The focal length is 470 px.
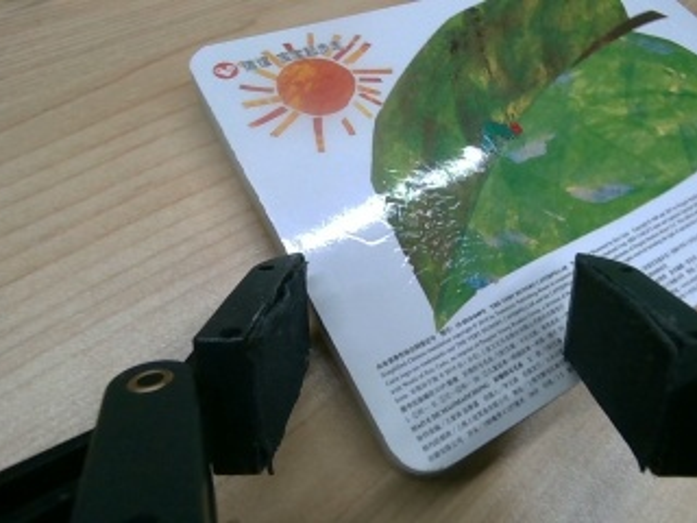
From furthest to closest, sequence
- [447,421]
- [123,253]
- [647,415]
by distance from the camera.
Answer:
[123,253] > [447,421] > [647,415]

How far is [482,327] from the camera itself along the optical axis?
9.5 centimetres

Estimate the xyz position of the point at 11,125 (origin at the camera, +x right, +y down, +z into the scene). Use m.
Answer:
(-0.090, -0.037, 0.136)

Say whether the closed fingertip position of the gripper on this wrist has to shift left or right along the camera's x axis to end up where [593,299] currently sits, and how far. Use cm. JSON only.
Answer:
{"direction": "right", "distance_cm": 2.3}

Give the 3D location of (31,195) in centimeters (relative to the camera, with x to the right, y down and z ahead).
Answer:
(-7.9, -1.7, 12.6)

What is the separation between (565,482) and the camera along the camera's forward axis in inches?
3.94

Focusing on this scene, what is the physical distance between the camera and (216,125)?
13.4 cm

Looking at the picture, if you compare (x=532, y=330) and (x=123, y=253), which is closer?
(x=532, y=330)

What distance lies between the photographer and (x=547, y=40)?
15.4cm

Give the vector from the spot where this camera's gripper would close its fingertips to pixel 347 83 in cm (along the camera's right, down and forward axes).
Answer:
(-2.0, -5.7, 2.1)

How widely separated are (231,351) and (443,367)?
0.043 meters

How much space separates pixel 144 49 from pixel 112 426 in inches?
5.28

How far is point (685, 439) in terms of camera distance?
0.063 meters

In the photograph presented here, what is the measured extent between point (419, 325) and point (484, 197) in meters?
0.038

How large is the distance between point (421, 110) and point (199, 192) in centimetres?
6.4

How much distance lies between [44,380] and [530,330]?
0.102m

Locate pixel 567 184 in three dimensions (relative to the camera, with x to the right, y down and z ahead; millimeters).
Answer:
(56, -20, 117)

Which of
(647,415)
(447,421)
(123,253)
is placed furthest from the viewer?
(123,253)

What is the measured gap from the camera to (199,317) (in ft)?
0.372

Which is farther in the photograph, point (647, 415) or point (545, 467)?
point (545, 467)

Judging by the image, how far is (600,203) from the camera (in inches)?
4.48

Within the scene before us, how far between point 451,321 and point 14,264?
0.101m

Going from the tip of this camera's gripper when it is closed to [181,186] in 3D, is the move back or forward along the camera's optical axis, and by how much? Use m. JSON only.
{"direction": "forward", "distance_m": 0.018}

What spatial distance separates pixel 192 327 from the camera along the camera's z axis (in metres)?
0.112

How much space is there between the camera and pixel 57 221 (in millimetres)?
123

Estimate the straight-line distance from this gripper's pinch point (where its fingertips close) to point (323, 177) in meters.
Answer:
0.038

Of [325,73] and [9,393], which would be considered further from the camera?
[325,73]
